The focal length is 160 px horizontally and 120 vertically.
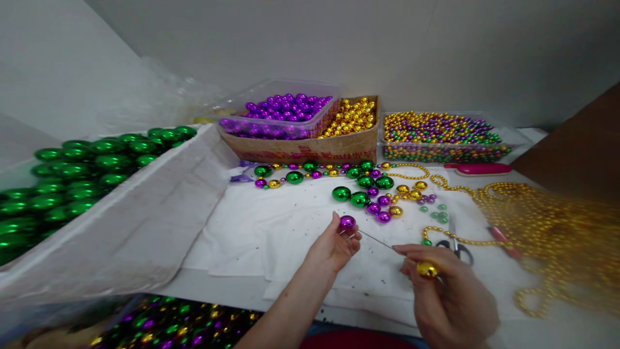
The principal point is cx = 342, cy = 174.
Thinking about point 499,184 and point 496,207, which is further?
point 499,184

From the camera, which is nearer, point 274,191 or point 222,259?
point 222,259

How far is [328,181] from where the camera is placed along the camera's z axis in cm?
53.8

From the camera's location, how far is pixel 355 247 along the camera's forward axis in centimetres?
29.0

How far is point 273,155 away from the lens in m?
0.564

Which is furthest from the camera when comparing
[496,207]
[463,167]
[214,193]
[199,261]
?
[463,167]

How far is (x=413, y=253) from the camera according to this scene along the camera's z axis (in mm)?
155

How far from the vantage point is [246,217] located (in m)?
0.440

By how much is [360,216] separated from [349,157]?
257 mm

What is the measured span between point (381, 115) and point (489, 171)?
49.5cm

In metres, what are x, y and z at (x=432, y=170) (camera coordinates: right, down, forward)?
(0.319, -0.018, 0.551)

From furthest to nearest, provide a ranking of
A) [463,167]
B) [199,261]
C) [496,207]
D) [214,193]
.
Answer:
[463,167]
[214,193]
[496,207]
[199,261]

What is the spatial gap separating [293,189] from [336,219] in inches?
10.28

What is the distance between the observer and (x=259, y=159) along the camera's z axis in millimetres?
606

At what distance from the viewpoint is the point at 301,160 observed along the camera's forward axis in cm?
58.2

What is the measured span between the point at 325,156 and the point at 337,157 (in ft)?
0.147

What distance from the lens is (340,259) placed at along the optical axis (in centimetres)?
25.3

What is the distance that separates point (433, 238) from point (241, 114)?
0.931 meters

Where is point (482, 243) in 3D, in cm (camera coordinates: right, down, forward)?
(31.1, 20.3, 34.5)

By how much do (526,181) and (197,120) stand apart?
1.243 meters

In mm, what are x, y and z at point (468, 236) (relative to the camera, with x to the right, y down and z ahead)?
(289, 190, 357)

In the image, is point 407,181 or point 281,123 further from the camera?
point 407,181

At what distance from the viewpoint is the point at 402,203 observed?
44.3 cm
